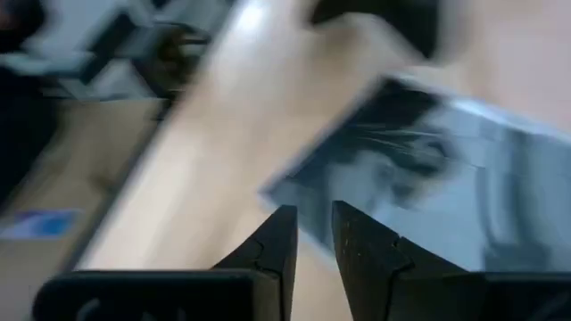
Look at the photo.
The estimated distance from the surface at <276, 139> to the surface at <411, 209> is 98 mm.
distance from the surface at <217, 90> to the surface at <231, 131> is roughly 57 mm
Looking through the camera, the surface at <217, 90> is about 254 mm away.
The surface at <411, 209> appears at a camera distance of 149 mm.
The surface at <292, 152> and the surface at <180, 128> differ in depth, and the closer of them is the surface at <292, 152>.
